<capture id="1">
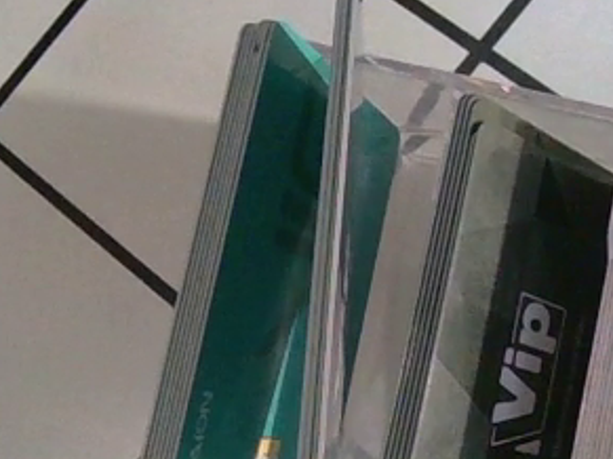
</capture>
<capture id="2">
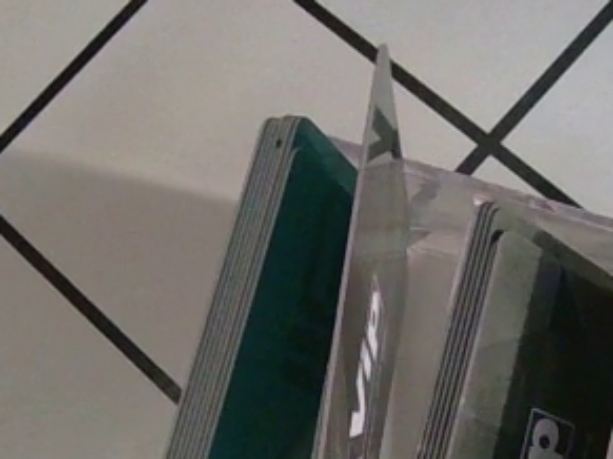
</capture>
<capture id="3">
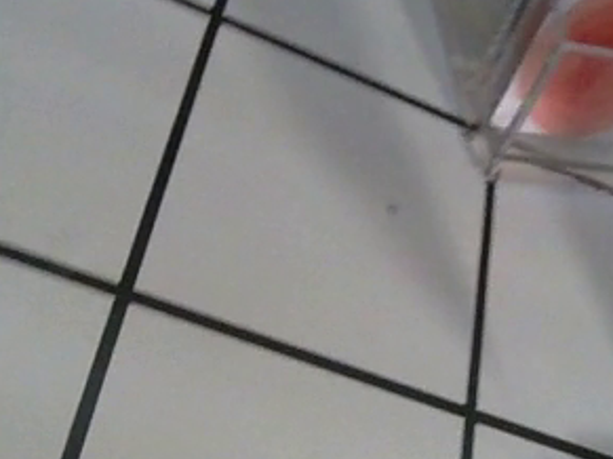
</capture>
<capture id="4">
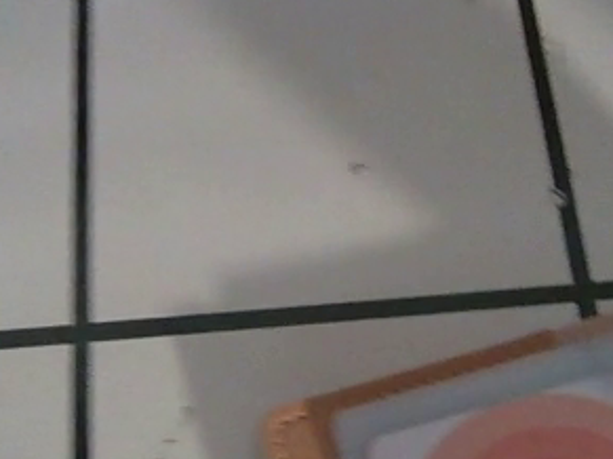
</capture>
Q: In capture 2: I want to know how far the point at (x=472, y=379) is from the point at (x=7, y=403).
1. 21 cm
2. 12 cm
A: 2.
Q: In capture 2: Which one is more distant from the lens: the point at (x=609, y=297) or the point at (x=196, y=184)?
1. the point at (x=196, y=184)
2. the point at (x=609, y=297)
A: 1.
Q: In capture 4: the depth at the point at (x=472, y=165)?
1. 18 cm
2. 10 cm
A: 1.
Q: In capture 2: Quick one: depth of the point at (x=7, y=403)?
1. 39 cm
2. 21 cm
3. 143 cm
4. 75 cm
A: 2.
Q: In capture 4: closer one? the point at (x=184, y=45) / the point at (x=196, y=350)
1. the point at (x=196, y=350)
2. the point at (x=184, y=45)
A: 1.
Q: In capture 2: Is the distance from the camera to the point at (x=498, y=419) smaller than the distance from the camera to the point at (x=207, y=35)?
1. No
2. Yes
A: 2.
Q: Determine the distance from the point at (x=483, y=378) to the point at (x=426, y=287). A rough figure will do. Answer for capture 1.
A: 2 cm
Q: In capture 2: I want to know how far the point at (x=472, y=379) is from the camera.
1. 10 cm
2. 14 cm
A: 2.
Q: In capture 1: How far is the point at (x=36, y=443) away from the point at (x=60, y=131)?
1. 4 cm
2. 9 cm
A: 2.
